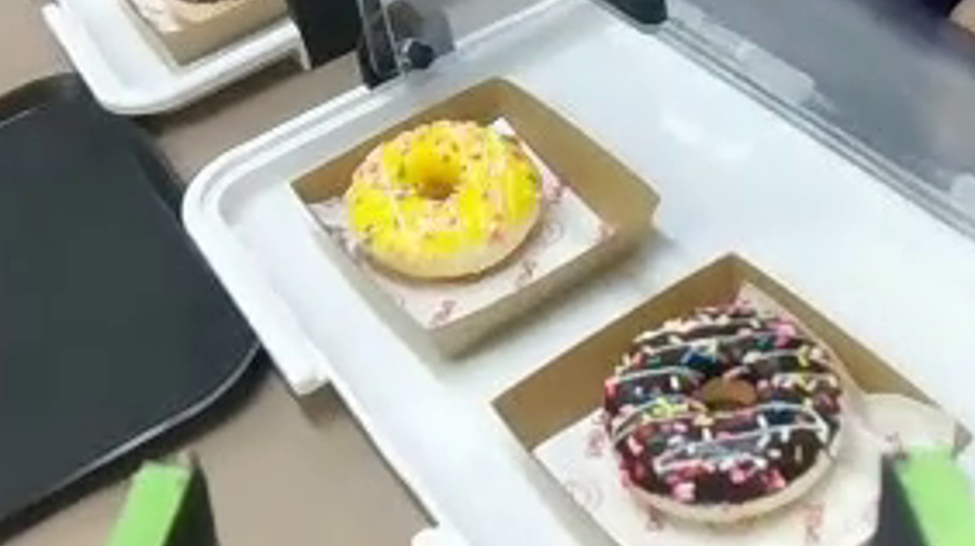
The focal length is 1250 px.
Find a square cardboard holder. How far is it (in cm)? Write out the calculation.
Pixel: (599, 212)
Edge pixels: (354, 281), (592, 140)
Span in the image = sqrt((592 - 354)^2 + (281 - 140)^2) = 277 px
Real span ≈ 13.5 cm
Distance = focal length * real span / span in the image = 1250 * 13.5 / 277 = 60.9 cm
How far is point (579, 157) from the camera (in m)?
0.610
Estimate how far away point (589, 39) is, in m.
0.731
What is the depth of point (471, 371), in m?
0.538
